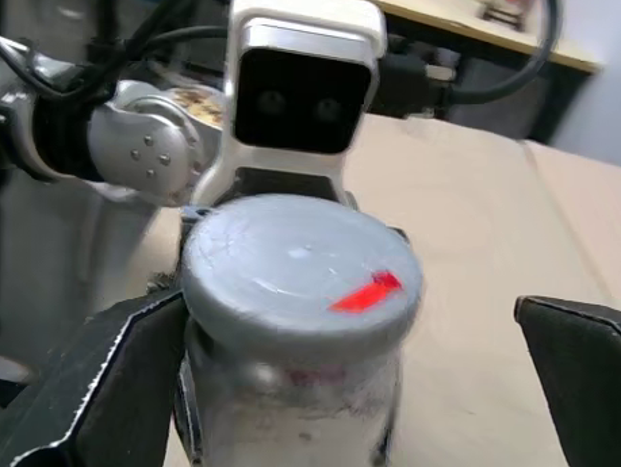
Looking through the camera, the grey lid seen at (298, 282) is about 90 mm away.
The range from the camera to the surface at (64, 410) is 59 mm.
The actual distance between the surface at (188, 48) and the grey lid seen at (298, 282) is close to 204 mm.
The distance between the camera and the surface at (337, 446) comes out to 92 mm.
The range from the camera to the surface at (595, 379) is 78 mm.
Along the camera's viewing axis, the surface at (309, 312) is 84 mm out.
